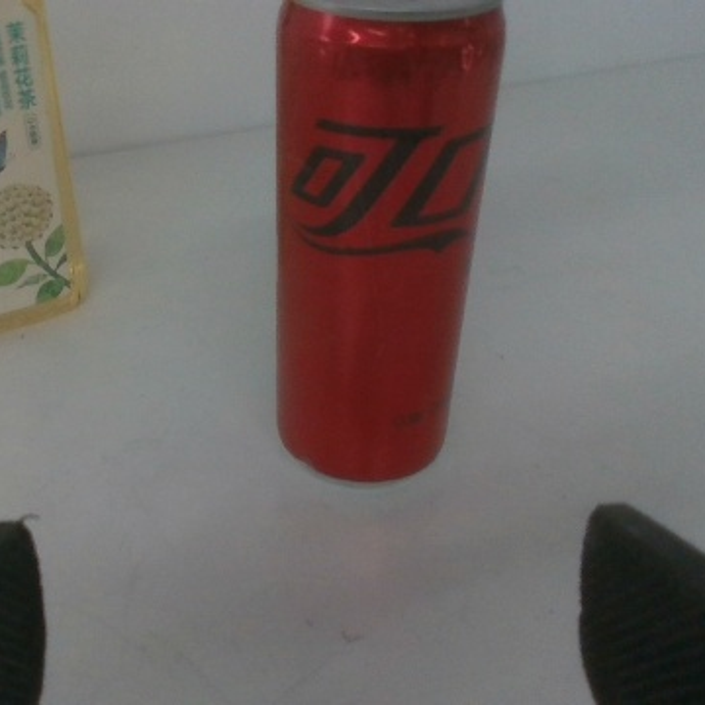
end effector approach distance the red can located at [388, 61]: 110 millimetres
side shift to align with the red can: Right: 21 millimetres
